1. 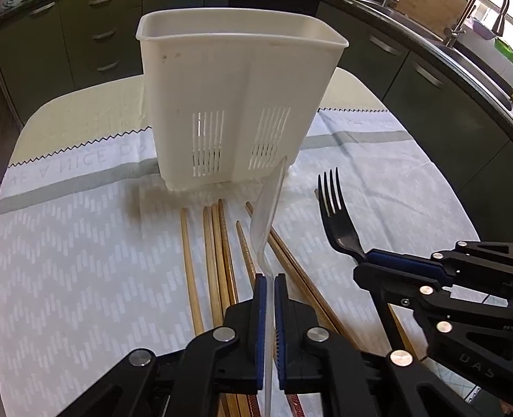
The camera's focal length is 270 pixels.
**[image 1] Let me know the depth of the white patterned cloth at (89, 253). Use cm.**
From the lens, the white patterned cloth at (89, 253) is about 20.4 cm away.

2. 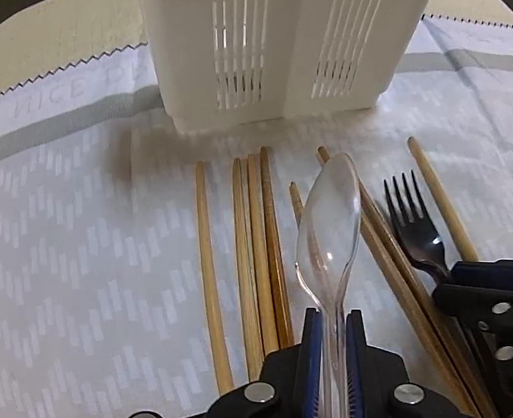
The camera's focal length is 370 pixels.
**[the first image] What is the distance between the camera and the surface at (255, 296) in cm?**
The surface at (255, 296) has a depth from the camera of 10.3 cm.

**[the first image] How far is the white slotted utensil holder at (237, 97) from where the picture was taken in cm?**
The camera's distance to the white slotted utensil holder at (237, 97) comes out to 17.7 cm.

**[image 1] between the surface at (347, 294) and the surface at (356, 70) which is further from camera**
Between the surface at (356, 70) and the surface at (347, 294), the one that lies farther from the camera is the surface at (356, 70).

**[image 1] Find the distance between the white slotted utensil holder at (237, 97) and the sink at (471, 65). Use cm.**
The straight-line distance between the white slotted utensil holder at (237, 97) and the sink at (471, 65) is 113.3 cm.

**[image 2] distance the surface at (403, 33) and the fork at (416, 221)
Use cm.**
The surface at (403, 33) and the fork at (416, 221) are 10.3 cm apart.

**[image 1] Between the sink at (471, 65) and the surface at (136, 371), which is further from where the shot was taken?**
Of the surface at (136, 371) and the sink at (471, 65), the one sitting further away is the sink at (471, 65).

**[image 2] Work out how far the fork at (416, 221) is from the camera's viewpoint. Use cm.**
Along the camera's viewing axis, the fork at (416, 221) is 19.1 cm out.

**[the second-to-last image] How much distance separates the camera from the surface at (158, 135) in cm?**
The camera's distance to the surface at (158, 135) comes out to 18.9 cm.

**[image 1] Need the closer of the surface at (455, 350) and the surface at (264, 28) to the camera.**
Measured from the camera, the closer of the surface at (455, 350) and the surface at (264, 28) is the surface at (455, 350).

